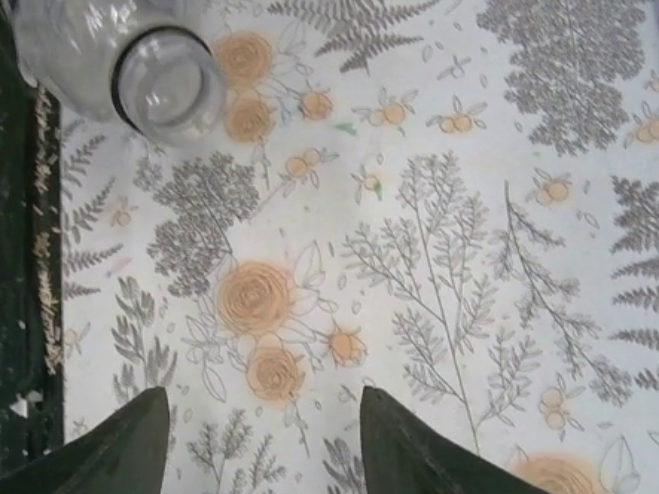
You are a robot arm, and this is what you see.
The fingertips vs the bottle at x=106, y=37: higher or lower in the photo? In the photo, the fingertips appear lower than the bottle at x=106, y=37.
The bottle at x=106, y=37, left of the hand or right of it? Left.
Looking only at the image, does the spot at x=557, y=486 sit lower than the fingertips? Yes.
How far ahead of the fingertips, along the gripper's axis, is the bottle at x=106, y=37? Looks like 7.8 centimetres.
